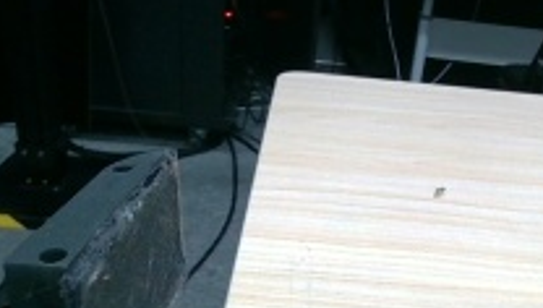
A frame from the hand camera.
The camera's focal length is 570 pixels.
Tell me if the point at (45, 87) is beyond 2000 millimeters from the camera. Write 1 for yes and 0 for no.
0

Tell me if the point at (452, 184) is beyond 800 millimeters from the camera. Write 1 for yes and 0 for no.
0

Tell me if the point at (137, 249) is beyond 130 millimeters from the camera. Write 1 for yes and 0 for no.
0

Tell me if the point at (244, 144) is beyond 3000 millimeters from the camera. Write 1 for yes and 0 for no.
0

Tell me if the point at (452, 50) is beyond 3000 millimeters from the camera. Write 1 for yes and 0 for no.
0

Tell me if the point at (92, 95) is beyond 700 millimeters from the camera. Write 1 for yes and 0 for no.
1

